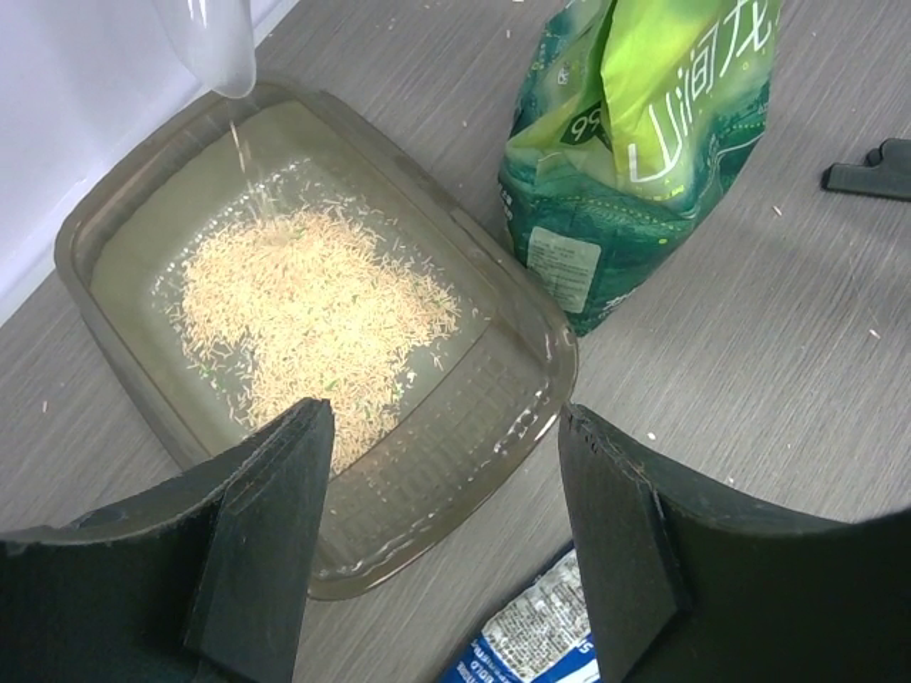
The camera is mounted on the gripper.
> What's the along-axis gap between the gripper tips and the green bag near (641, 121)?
Approx. 15.4 cm.
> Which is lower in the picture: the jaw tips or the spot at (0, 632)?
In the picture, the spot at (0, 632) appears lower than the jaw tips.
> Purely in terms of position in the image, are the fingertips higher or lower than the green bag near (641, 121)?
In the image, the fingertips appear lower than the green bag near (641, 121).
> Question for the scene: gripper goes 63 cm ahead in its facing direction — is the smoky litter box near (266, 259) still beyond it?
no
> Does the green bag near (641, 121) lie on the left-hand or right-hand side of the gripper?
I'm going with right.
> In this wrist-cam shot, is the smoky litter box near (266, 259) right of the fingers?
no
